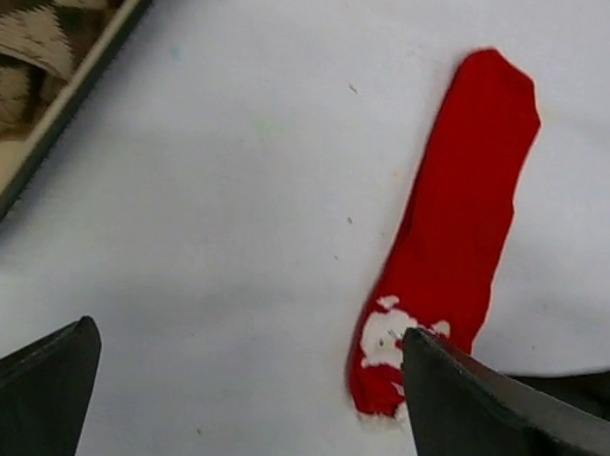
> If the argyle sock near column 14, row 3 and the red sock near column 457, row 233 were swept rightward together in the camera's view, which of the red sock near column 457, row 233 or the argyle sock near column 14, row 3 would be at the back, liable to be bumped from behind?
the argyle sock
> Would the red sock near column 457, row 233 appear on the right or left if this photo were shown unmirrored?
right
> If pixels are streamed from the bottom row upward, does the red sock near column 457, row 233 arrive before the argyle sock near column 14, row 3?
yes
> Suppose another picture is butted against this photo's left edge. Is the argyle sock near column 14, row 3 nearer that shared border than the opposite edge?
yes
